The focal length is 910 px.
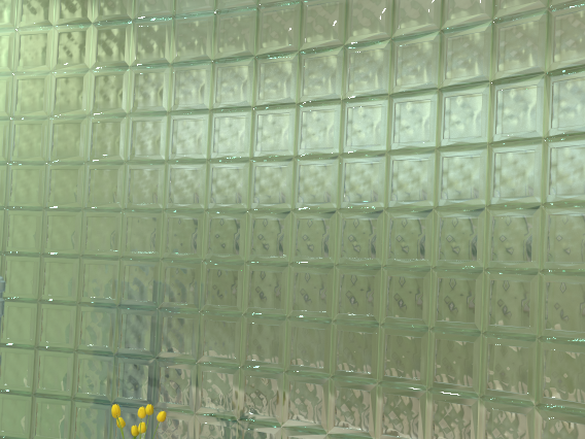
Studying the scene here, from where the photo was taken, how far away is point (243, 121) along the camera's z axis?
11.7 ft

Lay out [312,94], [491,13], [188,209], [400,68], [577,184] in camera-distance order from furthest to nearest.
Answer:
1. [188,209]
2. [312,94]
3. [400,68]
4. [491,13]
5. [577,184]

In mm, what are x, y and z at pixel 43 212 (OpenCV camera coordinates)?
(-1075, -29, 3897)

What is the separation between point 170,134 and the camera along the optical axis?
370 centimetres

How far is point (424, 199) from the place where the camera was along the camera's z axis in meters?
3.10

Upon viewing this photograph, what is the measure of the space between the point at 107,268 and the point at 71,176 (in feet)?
1.43

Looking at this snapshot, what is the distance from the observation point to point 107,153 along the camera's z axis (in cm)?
382

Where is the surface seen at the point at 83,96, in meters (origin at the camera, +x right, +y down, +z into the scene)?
(-0.89, -0.53, 3.88)

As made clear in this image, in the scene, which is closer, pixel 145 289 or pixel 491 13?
pixel 491 13

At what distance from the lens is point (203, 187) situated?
11.9 ft

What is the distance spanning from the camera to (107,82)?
385cm

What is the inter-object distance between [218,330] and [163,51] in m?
1.17

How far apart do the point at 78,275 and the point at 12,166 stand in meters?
0.59

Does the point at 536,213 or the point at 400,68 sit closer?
the point at 536,213

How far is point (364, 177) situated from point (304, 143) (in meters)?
0.29

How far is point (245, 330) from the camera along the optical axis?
347 centimetres

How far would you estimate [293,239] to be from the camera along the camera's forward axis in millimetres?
3397

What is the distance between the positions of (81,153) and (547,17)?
6.53 feet

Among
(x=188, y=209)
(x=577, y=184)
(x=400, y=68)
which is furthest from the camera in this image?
(x=188, y=209)

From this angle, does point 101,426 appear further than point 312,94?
Yes

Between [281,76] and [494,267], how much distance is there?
1136 millimetres

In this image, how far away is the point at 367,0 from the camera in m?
3.31

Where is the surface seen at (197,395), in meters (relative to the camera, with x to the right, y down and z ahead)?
(-0.37, 0.69, 3.55)
